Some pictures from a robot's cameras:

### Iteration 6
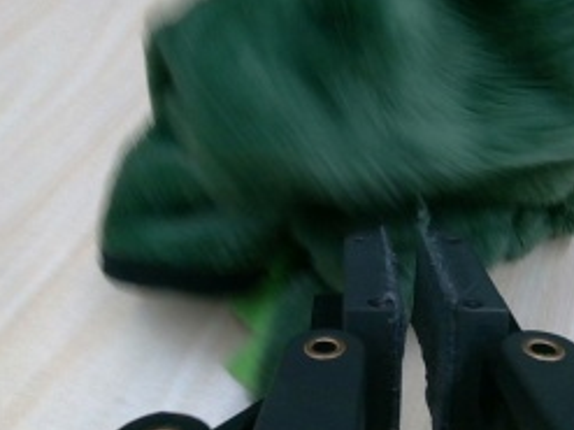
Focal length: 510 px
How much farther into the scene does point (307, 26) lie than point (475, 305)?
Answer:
About 22 millimetres.

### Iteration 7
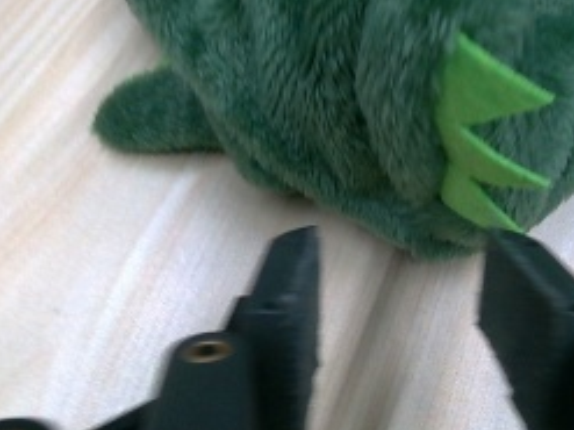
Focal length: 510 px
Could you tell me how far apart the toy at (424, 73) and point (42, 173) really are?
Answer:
About 123 millimetres.
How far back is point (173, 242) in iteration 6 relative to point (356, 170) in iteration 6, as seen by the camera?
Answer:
About 35 millimetres.
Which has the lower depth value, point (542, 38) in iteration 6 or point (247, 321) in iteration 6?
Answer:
Point (542, 38) in iteration 6.

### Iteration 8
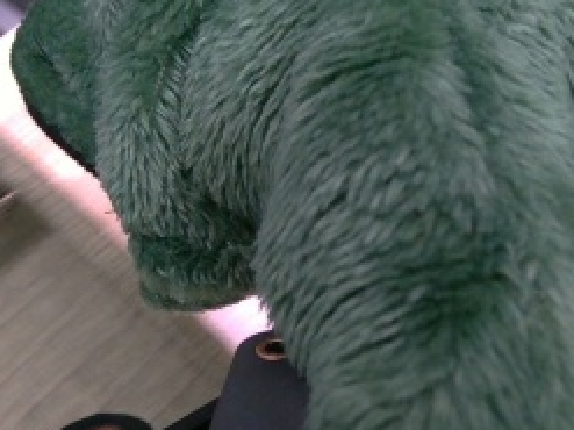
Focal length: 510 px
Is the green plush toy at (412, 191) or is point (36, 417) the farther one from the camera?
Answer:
Point (36, 417).

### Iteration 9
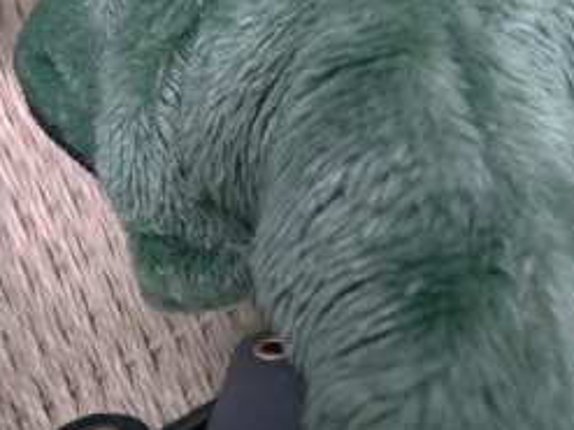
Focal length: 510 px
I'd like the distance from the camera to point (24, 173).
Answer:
About 237 millimetres.
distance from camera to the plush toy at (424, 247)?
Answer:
About 59 millimetres.
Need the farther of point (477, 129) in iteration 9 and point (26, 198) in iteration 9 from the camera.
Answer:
Point (26, 198) in iteration 9.
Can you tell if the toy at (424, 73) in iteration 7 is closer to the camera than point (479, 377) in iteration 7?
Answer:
Yes.
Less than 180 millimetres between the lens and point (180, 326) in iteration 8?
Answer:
No.
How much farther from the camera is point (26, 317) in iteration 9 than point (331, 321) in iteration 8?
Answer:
146 millimetres.
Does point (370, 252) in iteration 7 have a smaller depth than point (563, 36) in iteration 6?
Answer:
No.
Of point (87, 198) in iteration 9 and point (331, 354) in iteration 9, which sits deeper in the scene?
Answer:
Point (87, 198) in iteration 9.
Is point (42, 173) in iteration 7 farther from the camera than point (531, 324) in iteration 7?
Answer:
Yes.
